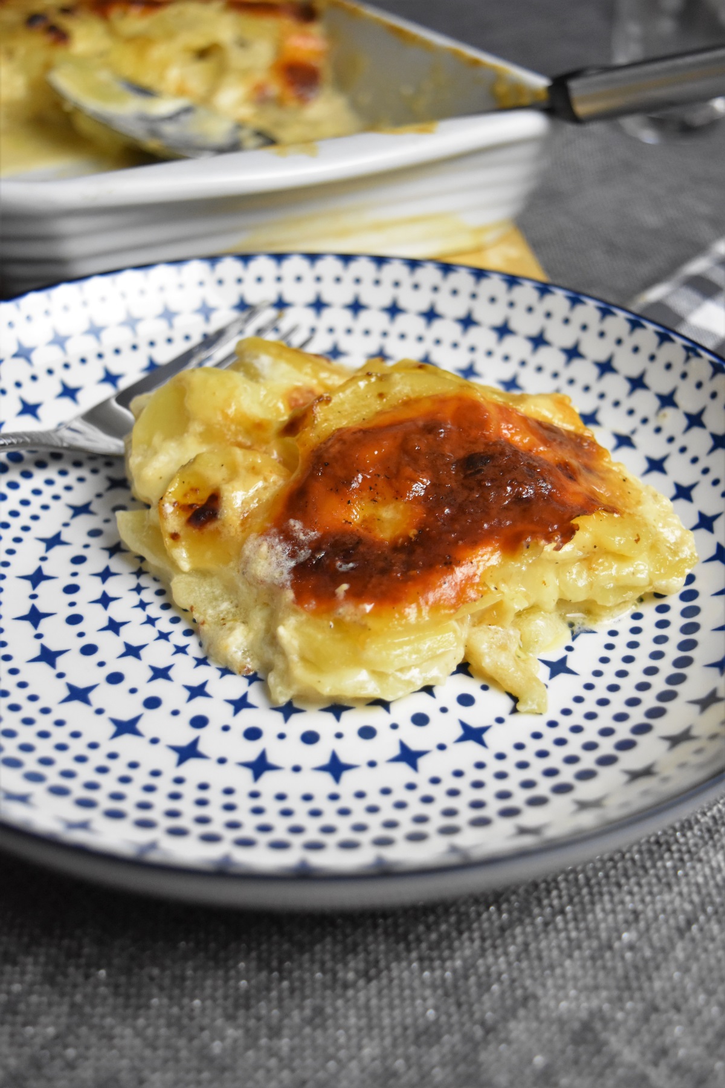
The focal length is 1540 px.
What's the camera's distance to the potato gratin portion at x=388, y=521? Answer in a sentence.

The range from the camera to the potato gratin portion at x=388, y=521 is 36.4 cm.

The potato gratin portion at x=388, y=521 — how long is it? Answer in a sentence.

Along its longest axis, the potato gratin portion at x=388, y=521 measures 13.5 cm.

